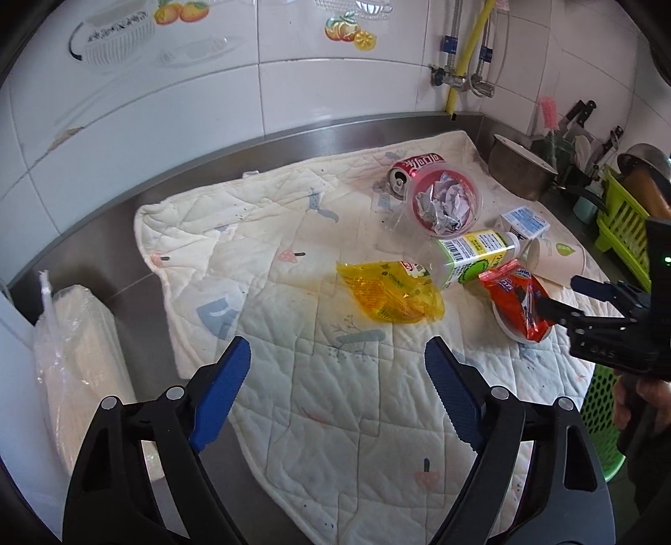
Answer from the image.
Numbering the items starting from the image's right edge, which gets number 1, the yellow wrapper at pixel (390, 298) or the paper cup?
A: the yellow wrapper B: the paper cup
B
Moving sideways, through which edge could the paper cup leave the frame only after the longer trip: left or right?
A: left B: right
A
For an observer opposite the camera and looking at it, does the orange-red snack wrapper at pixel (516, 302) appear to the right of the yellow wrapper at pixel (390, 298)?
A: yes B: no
B
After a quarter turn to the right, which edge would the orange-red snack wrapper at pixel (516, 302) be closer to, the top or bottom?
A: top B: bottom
B
